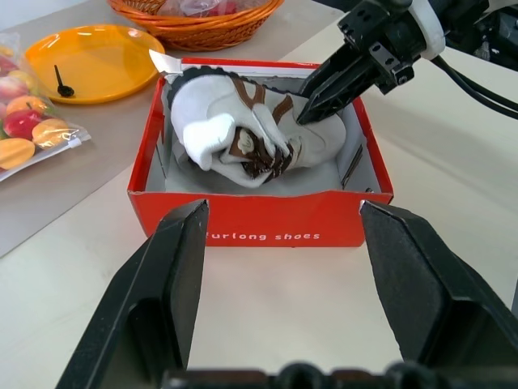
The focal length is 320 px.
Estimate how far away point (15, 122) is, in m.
0.316
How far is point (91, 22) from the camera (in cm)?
53.0
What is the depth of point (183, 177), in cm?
31.1
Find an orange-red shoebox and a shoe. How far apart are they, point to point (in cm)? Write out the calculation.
Orange-red shoebox: pixel (308, 210), depth ~ 23.4 cm
Shoe: pixel (236, 127), depth ~ 24.0 cm
Difference across the image ~ 8.2 cm
Depth difference = 24.0 - 23.4 = 0.6 cm
Distance = sqrt(difference across the image**2 + depth difference**2) = sqrt(8.2**2 + 0.6**2) = 8.2 cm
